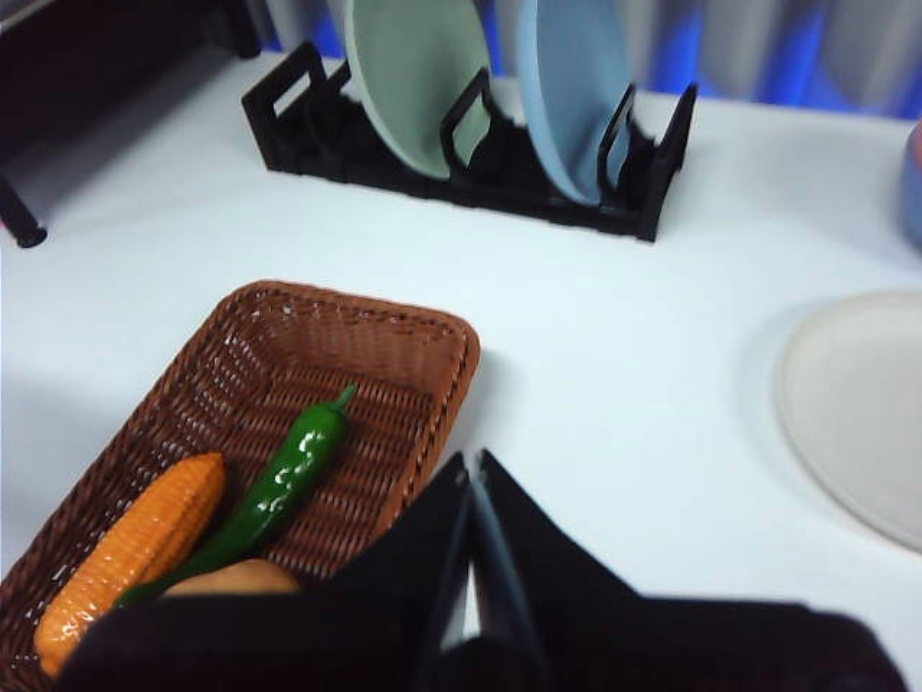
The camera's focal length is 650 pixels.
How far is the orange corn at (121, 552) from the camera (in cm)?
36.7
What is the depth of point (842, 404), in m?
0.436
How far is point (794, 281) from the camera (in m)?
0.518
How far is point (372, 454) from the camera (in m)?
0.430
